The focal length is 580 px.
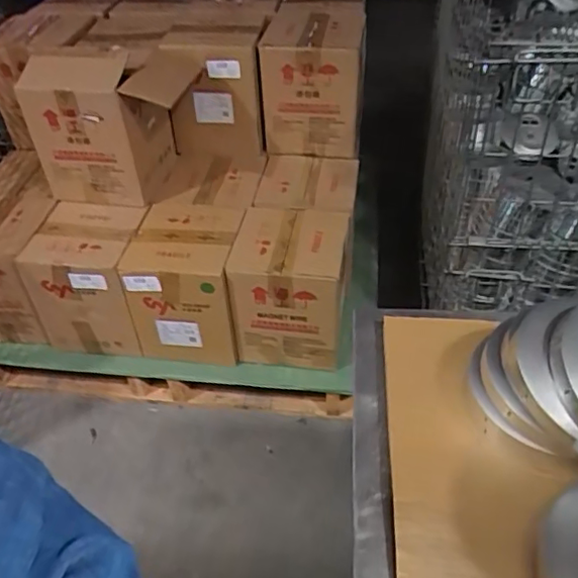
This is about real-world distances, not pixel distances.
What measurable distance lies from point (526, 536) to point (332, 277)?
28.69 inches

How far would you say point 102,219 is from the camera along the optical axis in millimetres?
1239

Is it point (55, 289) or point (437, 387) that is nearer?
point (437, 387)

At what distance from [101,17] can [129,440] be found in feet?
3.169

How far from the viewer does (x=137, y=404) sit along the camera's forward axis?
4.346ft

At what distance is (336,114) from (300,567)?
0.943m

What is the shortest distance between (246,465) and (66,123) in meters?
0.782

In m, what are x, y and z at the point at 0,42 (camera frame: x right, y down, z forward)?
(-0.632, -0.539, 1.265)

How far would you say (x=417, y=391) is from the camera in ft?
1.709

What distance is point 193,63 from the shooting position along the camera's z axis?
113.3 cm

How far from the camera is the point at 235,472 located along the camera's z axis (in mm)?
1217

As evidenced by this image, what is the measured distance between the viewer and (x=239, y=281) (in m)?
1.139

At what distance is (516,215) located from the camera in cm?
109.3

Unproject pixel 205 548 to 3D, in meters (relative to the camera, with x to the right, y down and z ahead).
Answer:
(-0.161, 0.500, 1.126)

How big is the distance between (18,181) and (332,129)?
72.6 cm

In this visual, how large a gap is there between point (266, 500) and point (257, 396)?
0.230 m

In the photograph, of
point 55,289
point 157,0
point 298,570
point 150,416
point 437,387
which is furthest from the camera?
point 157,0

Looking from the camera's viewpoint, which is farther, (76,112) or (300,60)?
(300,60)

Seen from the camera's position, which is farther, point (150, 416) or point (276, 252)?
point (150, 416)

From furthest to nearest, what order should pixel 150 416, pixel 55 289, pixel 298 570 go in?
1. pixel 150 416
2. pixel 55 289
3. pixel 298 570

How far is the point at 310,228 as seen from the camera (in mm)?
1210

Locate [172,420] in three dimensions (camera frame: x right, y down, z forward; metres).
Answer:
(-0.260, 0.294, 1.297)

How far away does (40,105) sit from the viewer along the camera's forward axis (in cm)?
111.7
